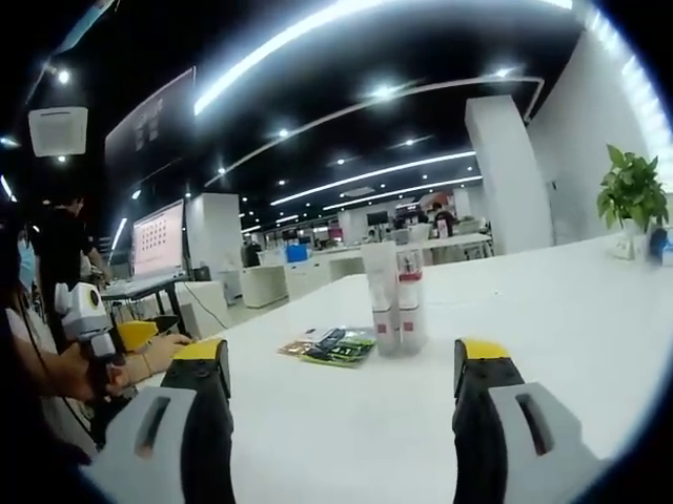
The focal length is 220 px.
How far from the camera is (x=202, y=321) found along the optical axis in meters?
1.678

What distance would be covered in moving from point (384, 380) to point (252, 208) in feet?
19.240

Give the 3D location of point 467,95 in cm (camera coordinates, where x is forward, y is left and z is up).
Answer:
(221.9, -179.4, 214.7)

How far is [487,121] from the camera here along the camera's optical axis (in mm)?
2036

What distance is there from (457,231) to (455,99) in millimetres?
2320

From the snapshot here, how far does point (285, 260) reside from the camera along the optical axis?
10.885 ft

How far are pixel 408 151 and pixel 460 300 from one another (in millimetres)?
4456

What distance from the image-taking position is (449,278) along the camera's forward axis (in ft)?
2.535

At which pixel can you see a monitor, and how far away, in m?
[157,240], 0.591 m

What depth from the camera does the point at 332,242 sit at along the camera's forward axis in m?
5.262

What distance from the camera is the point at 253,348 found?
440 millimetres

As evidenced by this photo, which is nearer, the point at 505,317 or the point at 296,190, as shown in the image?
the point at 505,317

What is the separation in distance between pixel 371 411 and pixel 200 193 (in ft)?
17.603

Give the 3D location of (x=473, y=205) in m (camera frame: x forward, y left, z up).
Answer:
(4.687, -3.254, 1.004)

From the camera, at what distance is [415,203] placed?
5182 millimetres

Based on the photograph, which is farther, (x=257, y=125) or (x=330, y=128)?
(x=330, y=128)

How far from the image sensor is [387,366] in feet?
1.005

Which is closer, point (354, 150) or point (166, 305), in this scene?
point (166, 305)
